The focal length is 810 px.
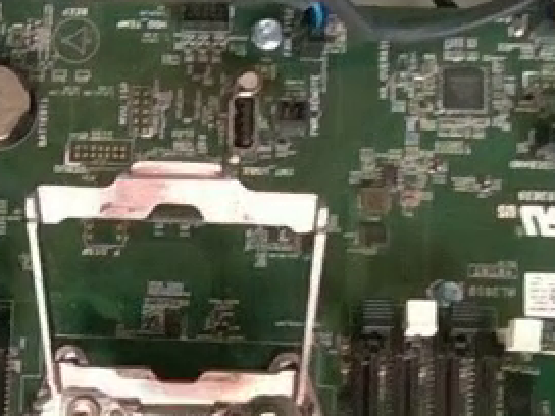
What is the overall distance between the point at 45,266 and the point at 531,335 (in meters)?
0.119

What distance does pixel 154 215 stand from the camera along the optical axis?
0.210 meters

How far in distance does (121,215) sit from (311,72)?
0.062 meters

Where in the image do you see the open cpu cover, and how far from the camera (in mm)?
(180, 190), 208 mm

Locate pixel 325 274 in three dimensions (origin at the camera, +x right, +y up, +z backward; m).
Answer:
(0.012, -0.017, -0.212)

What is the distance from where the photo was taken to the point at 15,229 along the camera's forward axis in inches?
8.08

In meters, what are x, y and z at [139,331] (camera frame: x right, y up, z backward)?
(-0.035, -0.032, -0.204)

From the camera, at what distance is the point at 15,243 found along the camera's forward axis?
0.205 metres

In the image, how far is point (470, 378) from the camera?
0.669 ft

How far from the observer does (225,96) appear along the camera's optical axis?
21.4cm

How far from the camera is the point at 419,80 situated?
0.218 m

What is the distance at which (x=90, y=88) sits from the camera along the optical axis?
8.33 inches

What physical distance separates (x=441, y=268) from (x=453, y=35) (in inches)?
2.41

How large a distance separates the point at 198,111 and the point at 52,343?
0.071 meters

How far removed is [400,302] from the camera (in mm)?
210
